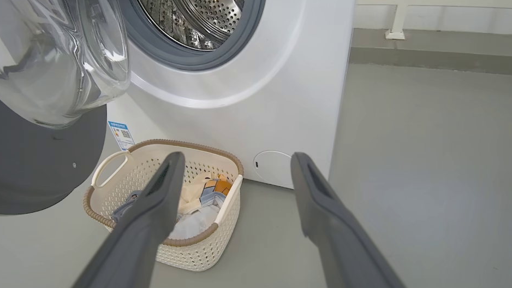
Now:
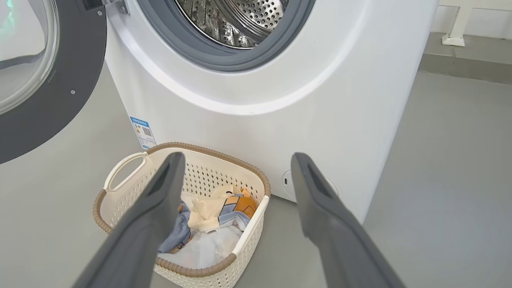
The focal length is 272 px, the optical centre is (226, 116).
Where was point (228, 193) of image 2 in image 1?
[206, 179]
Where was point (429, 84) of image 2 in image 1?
[376, 74]
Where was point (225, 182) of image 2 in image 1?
[203, 171]
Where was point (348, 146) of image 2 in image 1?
[303, 125]
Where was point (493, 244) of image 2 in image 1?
[432, 199]
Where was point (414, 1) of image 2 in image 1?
[337, 3]
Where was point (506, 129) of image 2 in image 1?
[442, 107]
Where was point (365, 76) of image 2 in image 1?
[309, 65]
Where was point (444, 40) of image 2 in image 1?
[387, 35]
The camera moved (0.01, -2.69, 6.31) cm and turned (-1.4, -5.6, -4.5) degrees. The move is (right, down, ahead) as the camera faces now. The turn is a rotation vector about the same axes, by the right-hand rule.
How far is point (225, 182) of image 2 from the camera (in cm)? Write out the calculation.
Same point in image 1: (203, 171)
Lens distortion: small
Corrected for the turn = (203, 171) rotated by (1.4, 5.6, 4.5) degrees = (226, 163)
Shift in y = 163 - 182 = -19 px
Pixels from centre = 163 - 116 = 47 px
Depth = (focal length * move down - pixels from centre * move ahead) / shift = (272 * (-2.69) - 47 * 6.31) / (-19) = (-731.68 - 296.57) / (-19) = -1028.25 / (-19) = 54.1 cm
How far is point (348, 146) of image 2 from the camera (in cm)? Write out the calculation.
Same point in image 1: (303, 125)
Lens distortion: small
Corrected for the turn = (303, 125) rotated by (1.4, 5.6, 4.5) degrees = (332, 126)
Shift in y = 126 - 146 = -20 px
Pixels from centre = 126 - 116 = 10 px
Depth = (focal length * move down - pixels from centre * move ahead) / shift = (272 * (-2.69) - 10 * 6.31) / (-20) = (-731.68 - 63.1) / (-20) = -794.78 / (-20) = 39.7 cm
